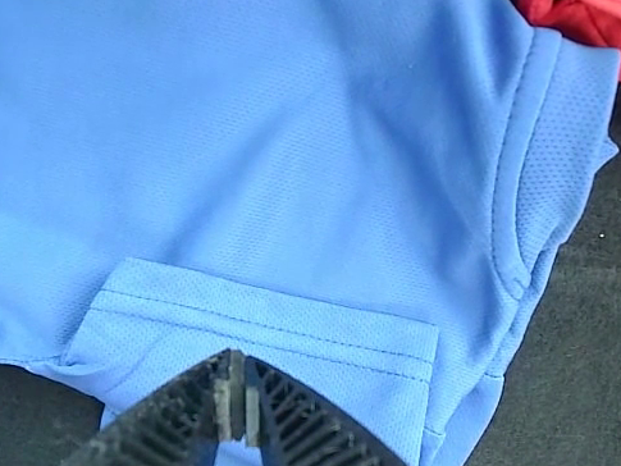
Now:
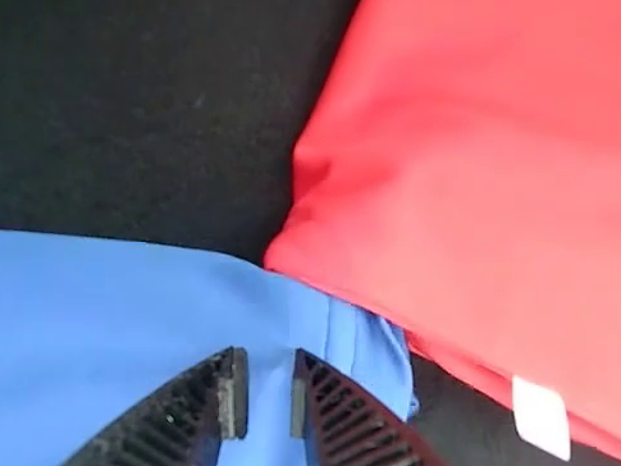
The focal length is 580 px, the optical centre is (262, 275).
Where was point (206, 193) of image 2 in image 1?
out of view
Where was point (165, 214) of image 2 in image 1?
out of view
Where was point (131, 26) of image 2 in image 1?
out of view
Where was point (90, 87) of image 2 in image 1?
out of view
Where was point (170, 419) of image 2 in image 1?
on the gripper
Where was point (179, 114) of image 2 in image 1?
out of view
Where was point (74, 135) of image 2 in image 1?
out of view
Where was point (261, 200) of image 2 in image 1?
out of view
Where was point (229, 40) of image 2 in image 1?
out of view
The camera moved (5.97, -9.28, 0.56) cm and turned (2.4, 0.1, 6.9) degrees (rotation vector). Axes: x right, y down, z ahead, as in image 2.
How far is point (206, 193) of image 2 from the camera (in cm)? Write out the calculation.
Match in image 1: out of view, so can't triangulate
Depth ~ 17.4 cm
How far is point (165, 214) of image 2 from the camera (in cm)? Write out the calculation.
Match in image 1: out of view, so can't triangulate
Depth ~ 17.5 cm
